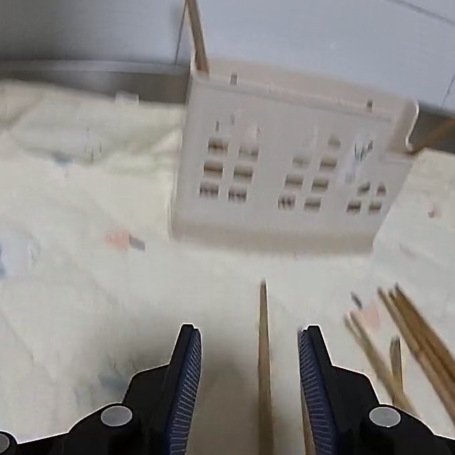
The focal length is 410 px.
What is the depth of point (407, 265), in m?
0.383
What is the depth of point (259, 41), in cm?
36.7
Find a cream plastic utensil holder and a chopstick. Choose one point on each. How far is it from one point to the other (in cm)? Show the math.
Cream plastic utensil holder: at (288, 159), depth ≈ 29.4 cm
Chopstick: at (266, 439), depth ≈ 22.2 cm
Difference in the image plane ≈ 17.6 cm
Depth difference = 29.4 − 22.2 = 7.2 cm
Straight-line distance = √(difference in the image plane² + depth difference²) = √(17.6² + 7.2²) = 19.0 cm
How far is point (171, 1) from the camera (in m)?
0.321
